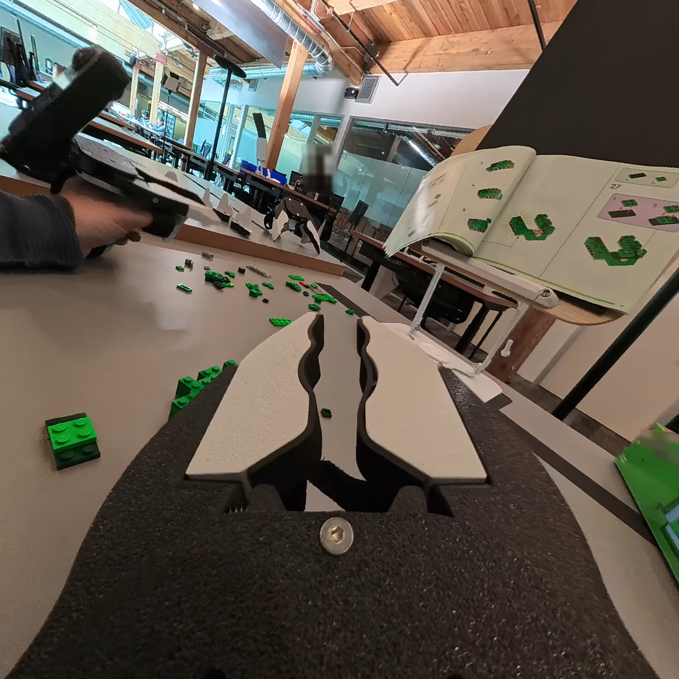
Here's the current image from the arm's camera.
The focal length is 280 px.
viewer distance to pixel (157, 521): 5 cm
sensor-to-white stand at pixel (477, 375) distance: 47 cm
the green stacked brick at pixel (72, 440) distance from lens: 14 cm
